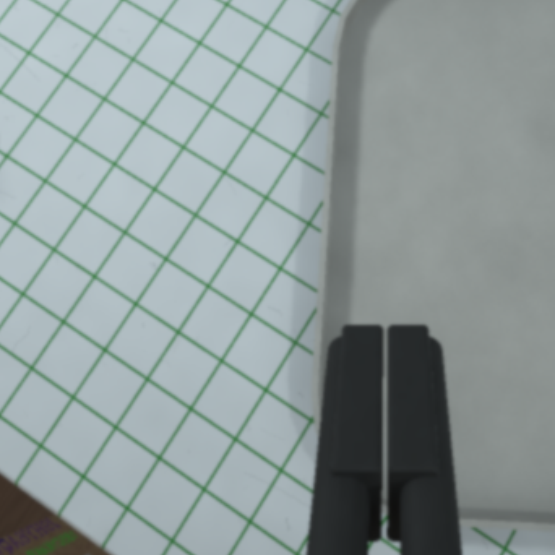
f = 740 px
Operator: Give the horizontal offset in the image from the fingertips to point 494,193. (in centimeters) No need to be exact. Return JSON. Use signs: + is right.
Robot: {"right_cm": 5}
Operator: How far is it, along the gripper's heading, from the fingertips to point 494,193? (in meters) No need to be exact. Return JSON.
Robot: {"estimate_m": 0.17}
